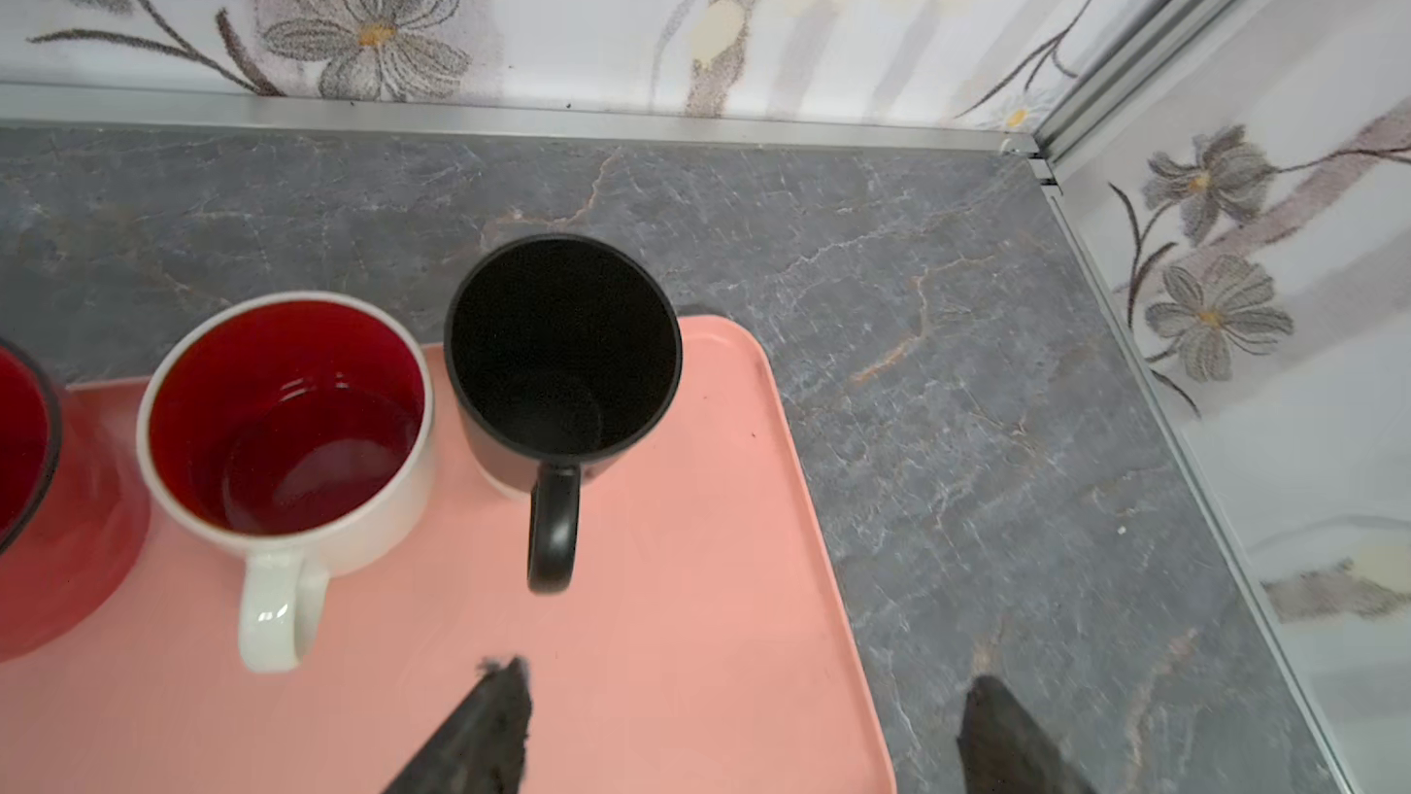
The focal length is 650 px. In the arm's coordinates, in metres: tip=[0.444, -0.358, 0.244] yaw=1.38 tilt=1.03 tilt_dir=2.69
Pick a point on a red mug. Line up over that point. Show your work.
Red mug: pixel (7, 569)
Going straight down, the gripper lands at: (530, 716)
Offset right in the image ≈ -0.154 m
Offset up in the image ≈ 0.034 m
Image right, in the arm's axes = (cos(yaw), sin(yaw)) = (cos(1.38), sin(1.38)) = (0.190, 0.982)
Image up, in the arm's axes = (-sin(yaw), cos(yaw)) = (-0.982, 0.190)
Move = offset right * image right + offset up * image up = -0.154 * (0.190, 0.982) + 0.034 * (-0.982, 0.190) = (-0.063, -0.145) m
Target = tip + move = (0.444, -0.358) + (-0.063, -0.145) = (0.381, -0.503) m
Length of the move = sqrt((-0.063)^2 + (-0.145)^2) = 0.158 m
Already lined up (within 0.02 m)? 0.158 >= 0.02, so no
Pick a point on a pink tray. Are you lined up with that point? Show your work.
Pink tray: pixel (143, 779)
Going straight down, the gripper lands at: (530, 716)
Offset right in the image ≈ -0.128 m
Offset up in the image ≈ -0.017 m
Image right, in the arm's axes = (cos(yaw), sin(yaw)) = (cos(1.38), sin(1.38)) = (0.190, 0.982)
Image up, in the arm's axes = (-sin(yaw), cos(yaw)) = (-0.982, 0.190)
Move = offset right * image right + offset up * image up = -0.128 * (0.190, 0.982) + (-0.017) * (-0.982, 0.190) = (-0.008, -0.129) m
Target = tip + move = (0.444, -0.358) + (-0.008, -0.129) = (0.436, -0.487) m
Length of the move = sqrt((-0.008)^2 + (-0.129)^2) = 0.129 m
Lined up (within 0.02 m)? 0.129 >= 0.02, so no
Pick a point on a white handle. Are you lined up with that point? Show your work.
White handle: pixel (285, 581)
Going straight down, the gripper lands at: (530, 716)
Offset right in the image ≈ -0.090 m
Offset up in the image ≈ 0.037 m
Image right, in the arm's axes = (cos(yaw), sin(yaw)) = (cos(1.38), sin(1.38)) = (0.190, 0.982)
Image up, in the arm's axes = (-sin(yaw), cos(yaw)) = (-0.982, 0.190)
Move = offset right * image right + offset up * image up = -0.090 * (0.190, 0.982) + 0.037 * (-0.982, 0.190) = (-0.053, -0.081) m
Target = tip + move = (0.444, -0.358) + (-0.053, -0.081) = (0.391, -0.439) m
Length of the move = sqrt((-0.053)^2 + (-0.081)^2) = 0.097 m
Lined up (within 0.02 m)? 0.097 >= 0.02, so no
